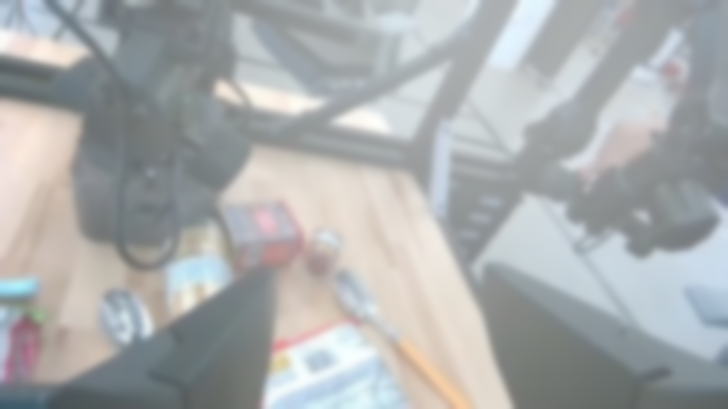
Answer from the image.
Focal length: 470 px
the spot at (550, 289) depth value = 9.1 cm
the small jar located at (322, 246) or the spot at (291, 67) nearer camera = The small jar located at (322, 246)
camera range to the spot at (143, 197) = 43.1 cm
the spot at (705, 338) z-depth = 241.1 cm
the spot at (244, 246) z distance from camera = 47.0 cm
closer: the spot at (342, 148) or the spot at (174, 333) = The spot at (174, 333)
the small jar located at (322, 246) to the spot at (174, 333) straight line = 45.0 cm
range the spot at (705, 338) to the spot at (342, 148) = 250.4 cm
